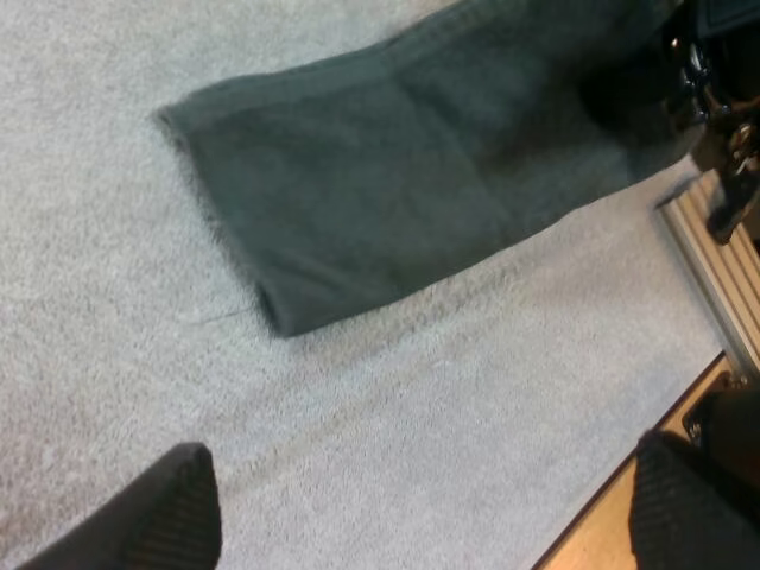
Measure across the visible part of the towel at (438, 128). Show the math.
Actual size: about 14.4 cm
Endpoints: (405, 29), (483, 257)
Size in pixels = sqrt((483 - 405)^2 + (257 - 29)^2) = 241 px
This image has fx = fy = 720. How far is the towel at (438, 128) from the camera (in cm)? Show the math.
Depth = focal length * actual size / size in pixels = 720 * 14.4 / 241 = 43.0 cm
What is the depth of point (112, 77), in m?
0.33
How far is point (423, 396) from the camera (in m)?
0.39
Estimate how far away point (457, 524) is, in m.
0.38
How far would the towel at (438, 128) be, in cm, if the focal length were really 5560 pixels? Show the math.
Depth = focal length * actual size / size in pixels = 5560 * 14.4 / 241 = 332.2 cm
